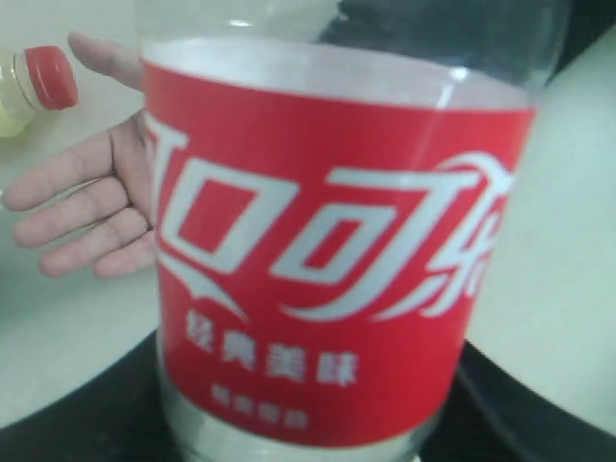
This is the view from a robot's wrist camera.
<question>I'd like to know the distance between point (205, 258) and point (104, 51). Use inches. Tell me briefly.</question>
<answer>Around 9.5 inches.</answer>
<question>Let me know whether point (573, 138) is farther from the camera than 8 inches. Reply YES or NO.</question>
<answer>YES.</answer>
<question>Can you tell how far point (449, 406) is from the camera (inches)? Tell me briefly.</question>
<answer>It's 3.3 inches away.</answer>
